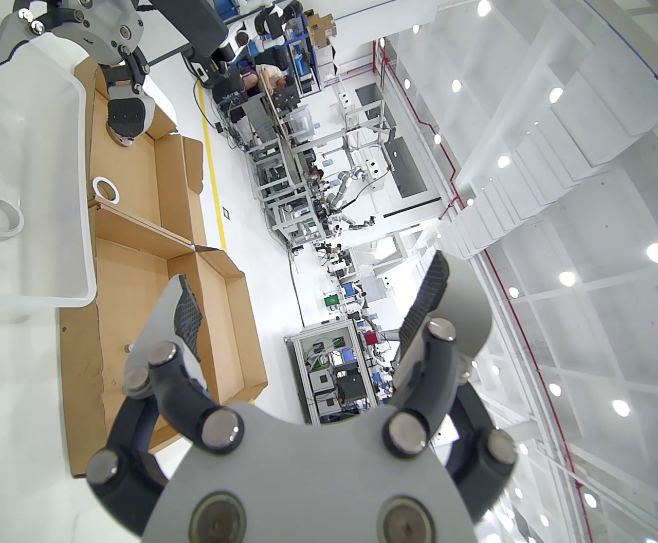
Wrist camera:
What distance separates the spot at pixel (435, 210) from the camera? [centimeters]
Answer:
581 centimeters.
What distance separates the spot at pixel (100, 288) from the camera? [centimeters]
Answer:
35 centimeters.
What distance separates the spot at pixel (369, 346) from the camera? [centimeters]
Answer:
331 centimeters.
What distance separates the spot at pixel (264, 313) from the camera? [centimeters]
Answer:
271 centimeters.
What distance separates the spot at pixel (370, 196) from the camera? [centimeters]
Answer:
594 centimeters.
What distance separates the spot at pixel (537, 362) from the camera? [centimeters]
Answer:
457 centimeters.
